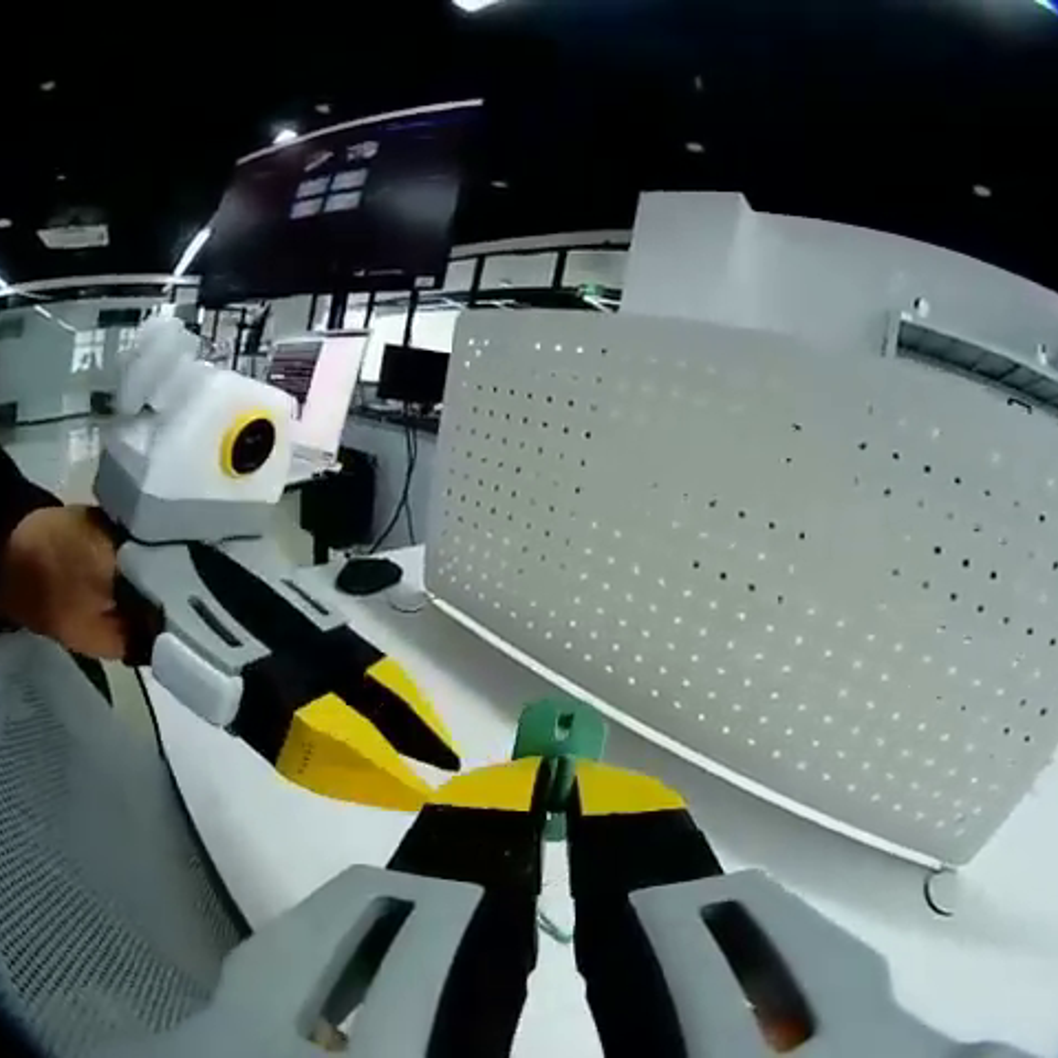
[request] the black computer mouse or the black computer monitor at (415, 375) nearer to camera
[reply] The black computer mouse.
